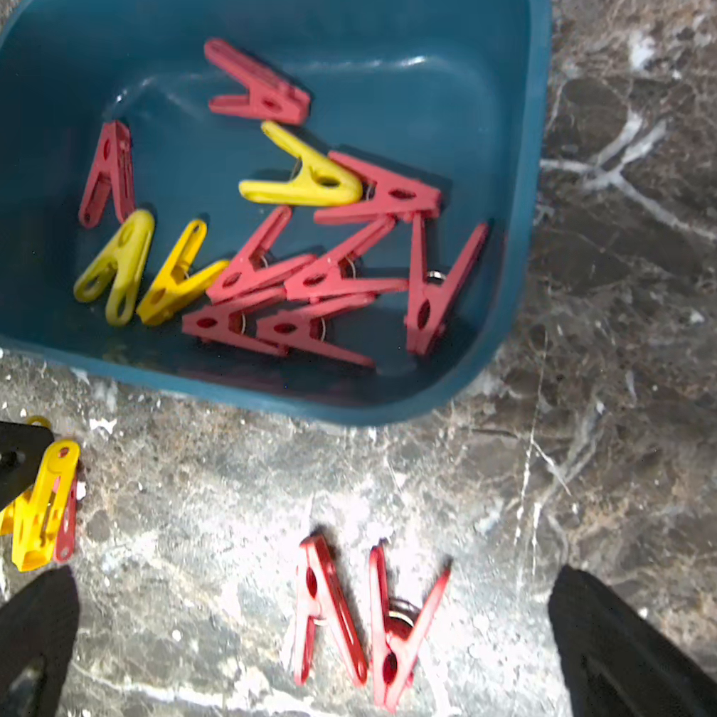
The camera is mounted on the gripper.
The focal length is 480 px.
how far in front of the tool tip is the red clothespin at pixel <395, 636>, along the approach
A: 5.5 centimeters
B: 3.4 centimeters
A
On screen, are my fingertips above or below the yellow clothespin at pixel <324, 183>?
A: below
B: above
A
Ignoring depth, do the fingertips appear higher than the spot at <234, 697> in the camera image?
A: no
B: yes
B
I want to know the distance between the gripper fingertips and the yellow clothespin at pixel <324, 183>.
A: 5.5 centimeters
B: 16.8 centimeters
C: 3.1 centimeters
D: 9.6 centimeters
B
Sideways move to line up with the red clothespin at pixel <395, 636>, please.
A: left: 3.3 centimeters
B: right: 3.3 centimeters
B
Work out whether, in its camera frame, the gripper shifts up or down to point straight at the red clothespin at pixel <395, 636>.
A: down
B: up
A
